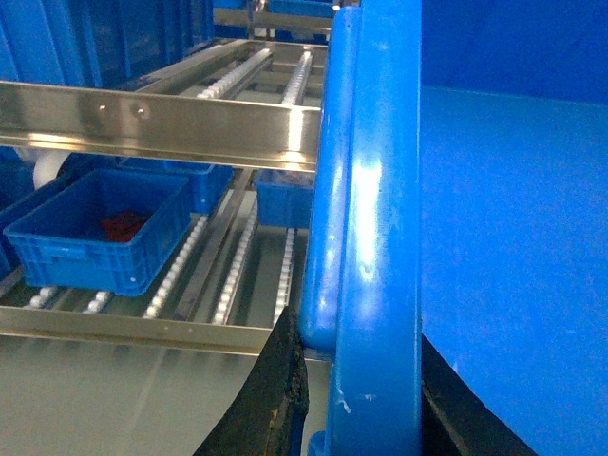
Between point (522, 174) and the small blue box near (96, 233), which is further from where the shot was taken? The small blue box near (96, 233).
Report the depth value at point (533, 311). 234 millimeters.
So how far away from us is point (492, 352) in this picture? 224 millimeters.
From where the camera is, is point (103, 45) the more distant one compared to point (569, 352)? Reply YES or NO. YES.
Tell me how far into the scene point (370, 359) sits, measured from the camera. 68 millimeters.
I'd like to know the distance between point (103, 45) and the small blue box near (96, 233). 739 millimeters.
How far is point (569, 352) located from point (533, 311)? 29 millimeters.
